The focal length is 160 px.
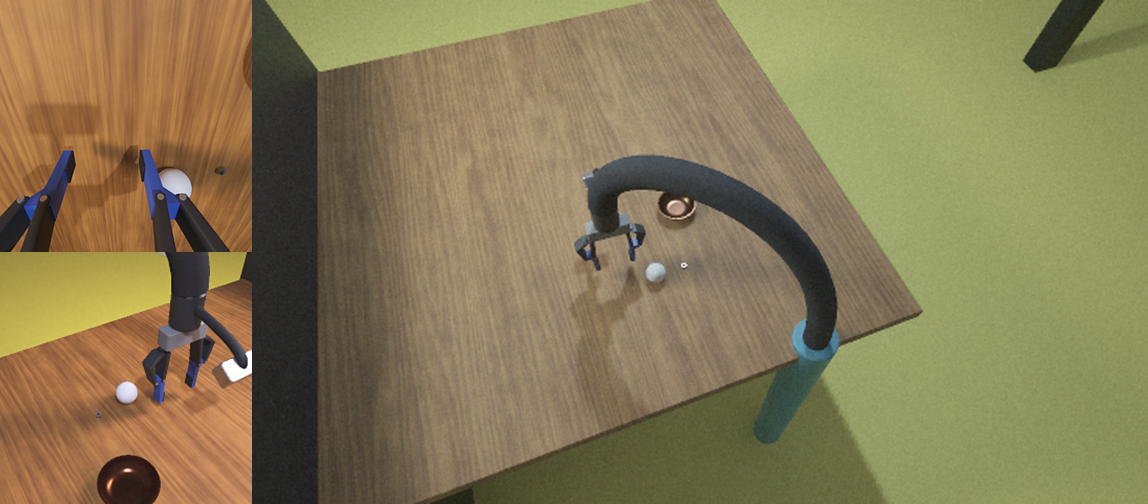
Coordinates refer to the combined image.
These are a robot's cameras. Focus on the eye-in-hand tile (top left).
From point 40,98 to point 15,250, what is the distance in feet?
1.039

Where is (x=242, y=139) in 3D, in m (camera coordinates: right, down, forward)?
(0.129, 0.015, 0.188)

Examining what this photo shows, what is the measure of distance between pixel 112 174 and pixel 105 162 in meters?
0.021

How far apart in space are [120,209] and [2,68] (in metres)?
0.226

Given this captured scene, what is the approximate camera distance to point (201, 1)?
0.407 ft

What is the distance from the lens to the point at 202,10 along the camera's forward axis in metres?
0.127

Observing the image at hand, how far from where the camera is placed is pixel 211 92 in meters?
0.160

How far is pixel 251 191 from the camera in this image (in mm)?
233

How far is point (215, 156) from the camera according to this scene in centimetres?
20.0

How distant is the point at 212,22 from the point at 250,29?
3.2cm

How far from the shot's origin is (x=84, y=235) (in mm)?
278

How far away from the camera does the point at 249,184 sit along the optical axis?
0.226 m

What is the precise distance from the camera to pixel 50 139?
179mm

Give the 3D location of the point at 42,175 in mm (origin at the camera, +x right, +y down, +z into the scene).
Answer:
(-107, 63, 206)

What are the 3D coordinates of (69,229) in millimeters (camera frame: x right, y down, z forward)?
(-93, 171, 268)

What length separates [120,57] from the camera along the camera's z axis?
141 mm
